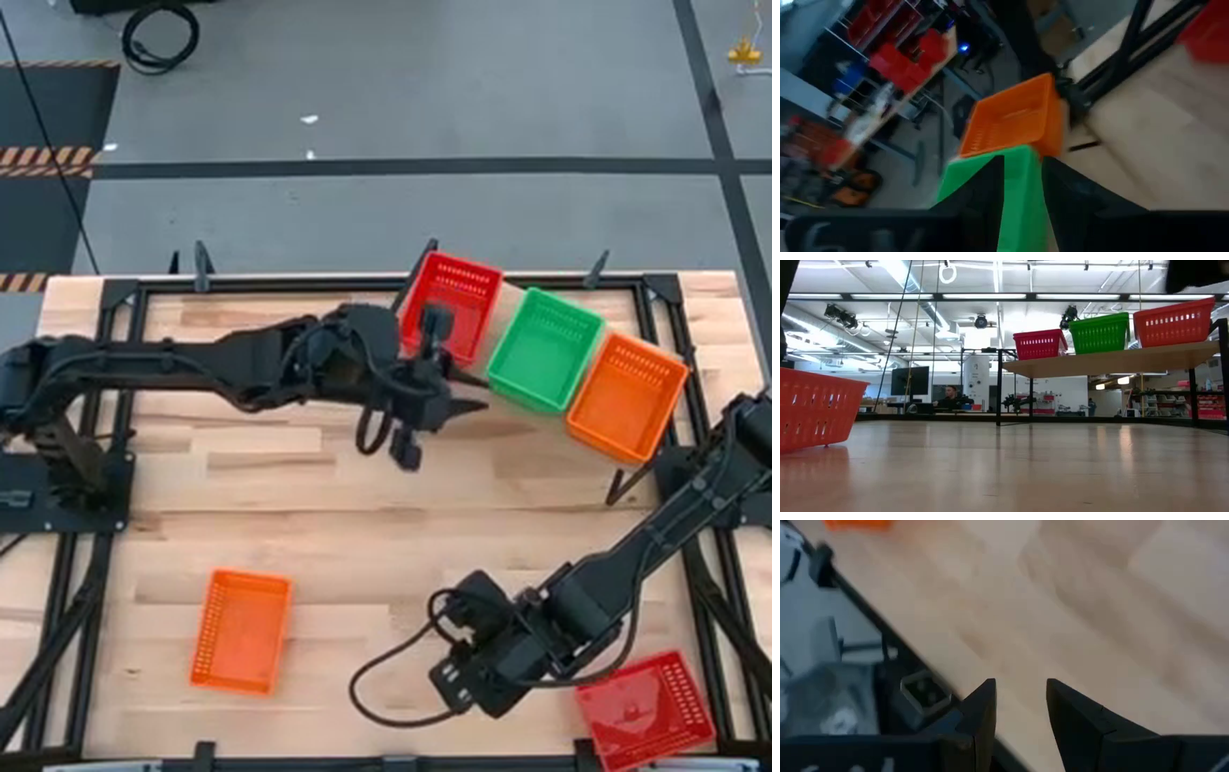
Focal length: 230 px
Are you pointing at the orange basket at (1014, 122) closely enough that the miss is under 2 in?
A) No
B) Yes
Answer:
A)
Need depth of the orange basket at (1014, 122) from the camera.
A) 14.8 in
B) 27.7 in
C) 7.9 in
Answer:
A)
